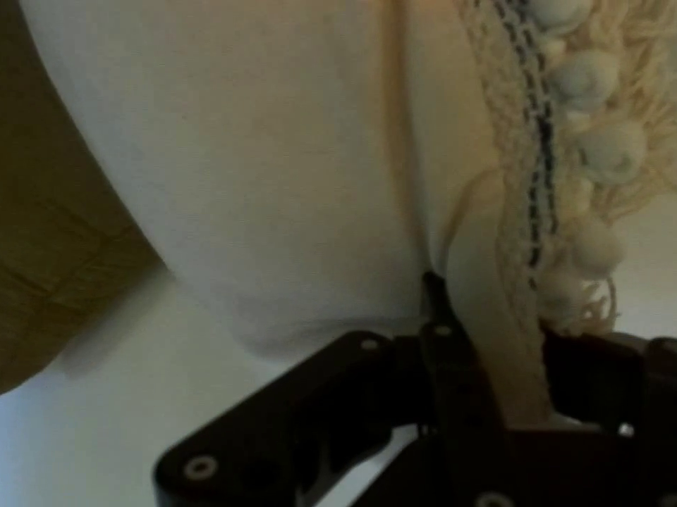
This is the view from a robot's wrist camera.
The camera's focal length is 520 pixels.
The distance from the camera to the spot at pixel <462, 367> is 10.4 centimetres.
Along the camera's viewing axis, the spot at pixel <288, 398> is 10.1 centimetres out.
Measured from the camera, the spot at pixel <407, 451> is 9.0 centimetres away.
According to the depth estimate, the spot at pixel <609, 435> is 8.3 centimetres from the camera.
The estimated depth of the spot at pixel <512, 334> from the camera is 12.3 centimetres.
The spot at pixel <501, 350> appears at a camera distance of 13.2 centimetres.
